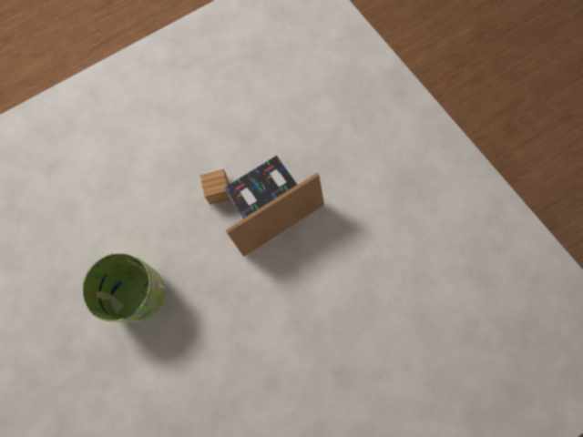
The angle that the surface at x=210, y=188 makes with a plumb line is 90°.
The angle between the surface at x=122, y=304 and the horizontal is 0°.
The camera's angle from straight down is 17°.
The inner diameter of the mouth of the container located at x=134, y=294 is 9.2 cm.
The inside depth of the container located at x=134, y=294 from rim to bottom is 7.5 cm.
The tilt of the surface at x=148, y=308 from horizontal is 87°.
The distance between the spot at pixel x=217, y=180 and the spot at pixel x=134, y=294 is 21.8 cm.
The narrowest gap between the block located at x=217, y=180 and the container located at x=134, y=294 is 13.1 cm.
